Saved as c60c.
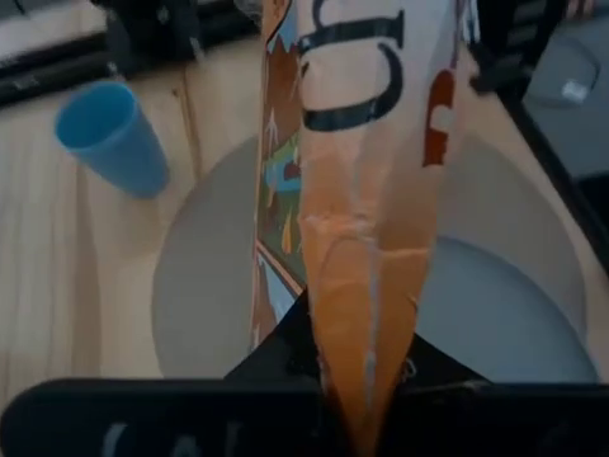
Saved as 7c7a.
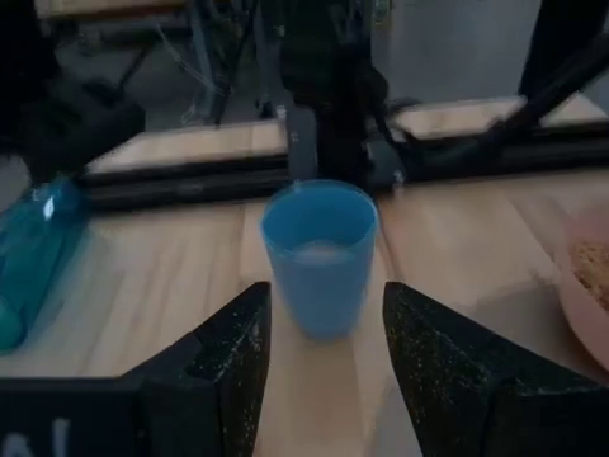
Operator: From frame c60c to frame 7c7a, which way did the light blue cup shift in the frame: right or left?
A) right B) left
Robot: A
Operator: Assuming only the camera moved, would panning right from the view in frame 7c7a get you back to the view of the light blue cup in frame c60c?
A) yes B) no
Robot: A
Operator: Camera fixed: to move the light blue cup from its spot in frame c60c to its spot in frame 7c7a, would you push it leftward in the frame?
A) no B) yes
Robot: A
